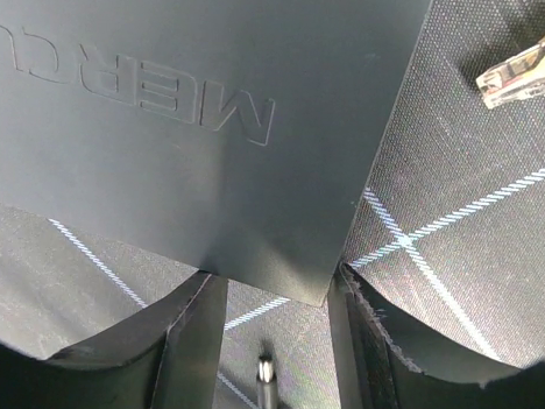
Measured in 3D, the distance from the spot at pixel (186, 207) to the spot at pixel (454, 166) is 0.07 metres.
The depth of the spot at pixel (186, 207) is 0.13 metres.
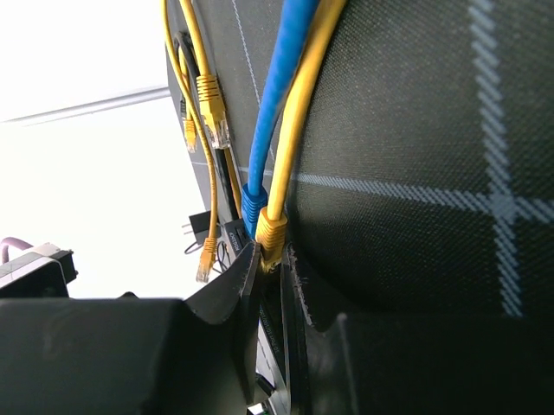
Measured in 3D, the distance from the spot at pixel (357, 175) to the spot at pixel (330, 91) is 0.02 metres.
The depth of the spot at pixel (110, 157) is 0.84 metres.
